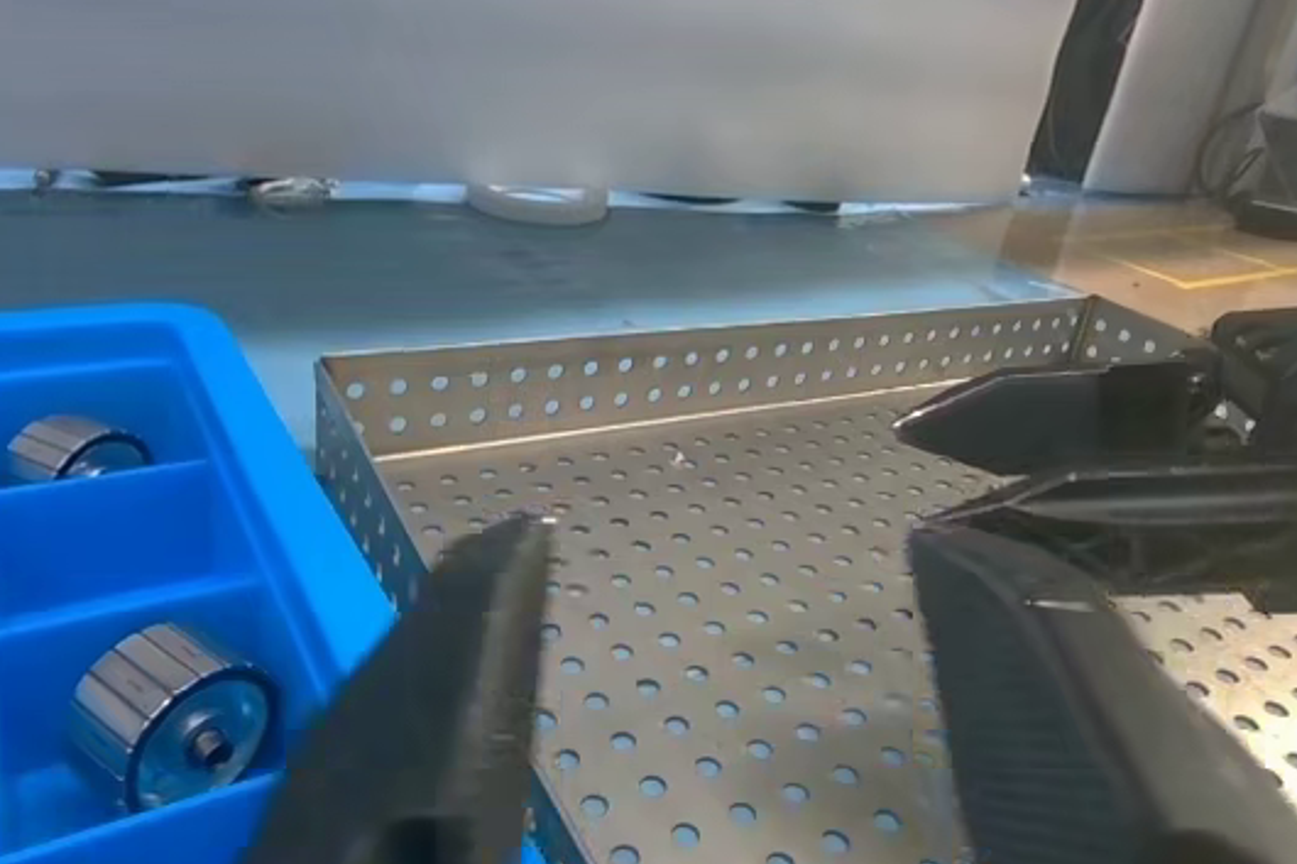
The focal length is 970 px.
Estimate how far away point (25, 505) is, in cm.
22.7
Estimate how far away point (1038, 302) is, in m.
0.49
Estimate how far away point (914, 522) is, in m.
0.34
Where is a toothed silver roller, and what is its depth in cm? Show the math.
Position in the image: (174, 715)
Opposite edges: (86, 675), (243, 769)
Span in the image = sqrt((243 - 86)^2 + (769 - 675)^2) = 183 px
True span: about 3.6 cm
Distance from the camera = focal length * true span / span in the image = 970 * 3.6 / 183 = 19.1 cm
